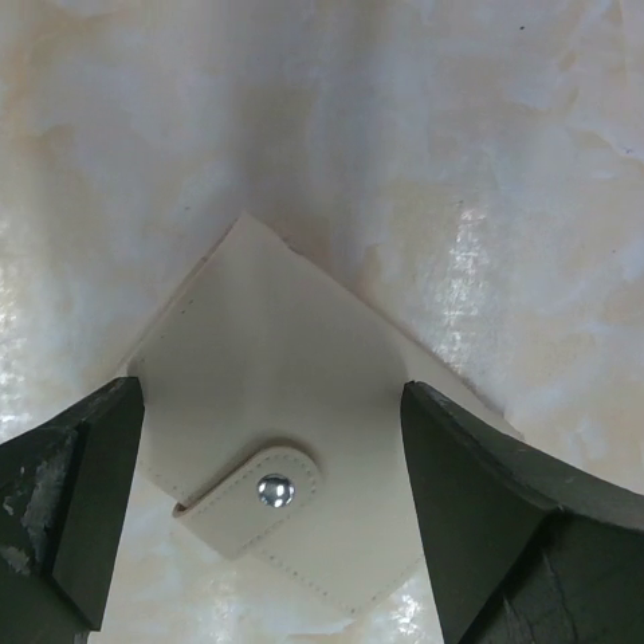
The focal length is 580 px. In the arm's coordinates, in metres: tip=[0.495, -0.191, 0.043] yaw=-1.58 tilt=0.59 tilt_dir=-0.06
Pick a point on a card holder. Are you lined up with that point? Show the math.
Card holder: pixel (281, 388)
Going straight down, the gripper lands at: (266, 392)
Gap right in the picture ≈ 0.004 m
Gap up in the picture ≈ 0.001 m
Picture right, in the arm's axes = (cos(yaw), sin(yaw)) = (cos(-1.58), sin(-1.58)) = (-0.009, -1.000)
Picture up, in the arm's axes = (-sin(yaw), cos(yaw)) = (1.000, -0.009)
Move = gap right * picture right + gap up * picture up = 0.004 * (-0.009, -1.000) + 0.001 * (1.000, -0.009) = (0.001, -0.004) m
Goal = tip + move = (0.495, -0.191) + (0.001, -0.004) = (0.496, -0.195) m
Length of the move = sqrt(0.001^2 + (-0.004)^2) = 0.004 m
Lined up (within 0.02 m)? 0.004 < 0.02, so yes
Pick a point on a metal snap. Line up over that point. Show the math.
Metal snap: pixel (270, 491)
Going straight down, the gripper lands at: (266, 392)
Gap right in the picture ≈ 0.000 m
Gap up in the picture ≈ -0.028 m
Picture right, in the arm's axes = (cos(yaw), sin(yaw)) = (cos(-1.58), sin(-1.58)) = (-0.009, -1.000)
Picture up, in the arm's axes = (-sin(yaw), cos(yaw)) = (1.000, -0.009)
Move = gap right * picture right + gap up * picture up = 0.000 * (-0.009, -1.000) + (-0.028) * (1.000, -0.009) = (-0.028, 0.000) m
Goal = tip + move = (0.495, -0.191) + (-0.028, 0.000) = (0.467, -0.191) m
Length of the move = sqrt((-0.028)^2 + 0.000^2) = 0.028 m
Lined up to begin with (within 0.02 m)? 0.028 >= 0.02, so no
